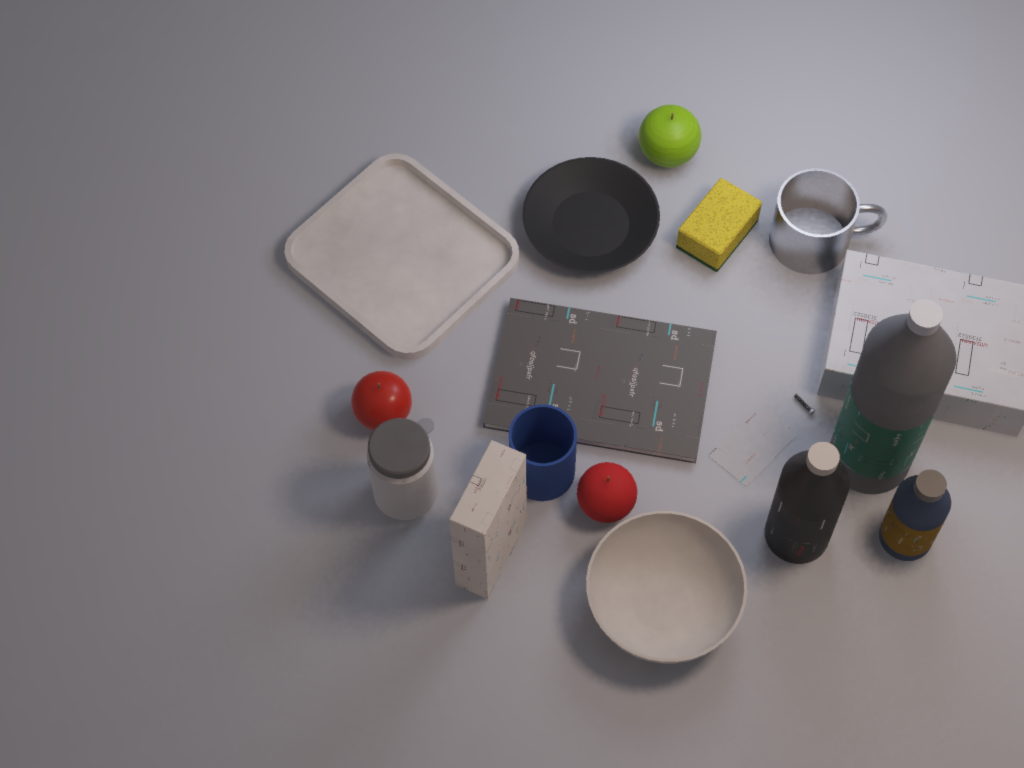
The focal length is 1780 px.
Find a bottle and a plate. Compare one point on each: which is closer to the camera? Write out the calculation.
Bottle: pixel (915, 516), depth ~ 176.9 cm
Plate: pixel (591, 215), depth ~ 205.1 cm
Compare the depths: 176.9 < 205.1
Closer to the camera: bottle
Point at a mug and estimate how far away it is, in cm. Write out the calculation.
Location: (817, 221)
Edge pixels: (777, 259), (851, 185)
Span in the image = sqrt((851 - 777)**2 + (259 - 185)**2) = 105 px
Physical span ~ 11.6 cm
Depth = focal length * physical span / span in the image = 1780 * 11.6 / 105 = 196.6 cm
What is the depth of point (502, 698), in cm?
179.1
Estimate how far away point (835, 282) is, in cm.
201.1
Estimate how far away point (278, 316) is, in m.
1.997
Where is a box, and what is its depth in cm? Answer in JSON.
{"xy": [489, 519], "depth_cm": 169.4}
